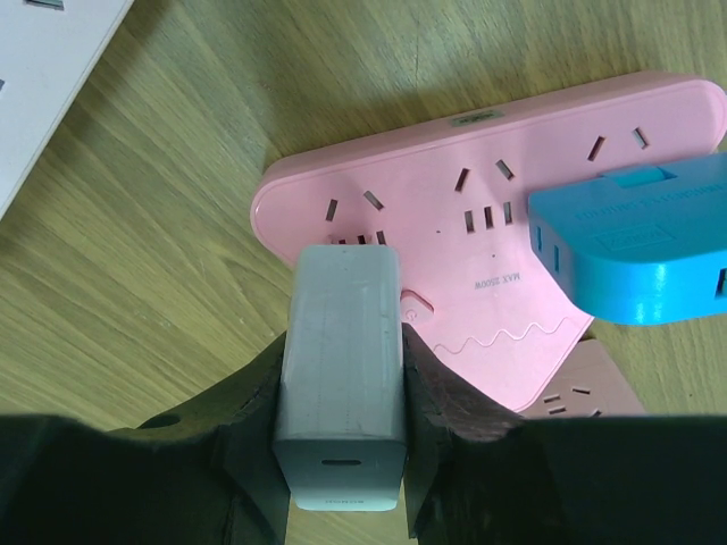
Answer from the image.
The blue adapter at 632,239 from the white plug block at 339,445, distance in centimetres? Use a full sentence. distance from the blue adapter at 632,239 to the white plug block at 339,445 is roughly 8.3 cm
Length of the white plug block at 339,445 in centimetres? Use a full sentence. Taking its longest dimension, the white plug block at 339,445 measures about 7.3 cm.
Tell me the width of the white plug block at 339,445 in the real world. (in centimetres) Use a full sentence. Edge to edge, the white plug block at 339,445 spans 2.8 cm.
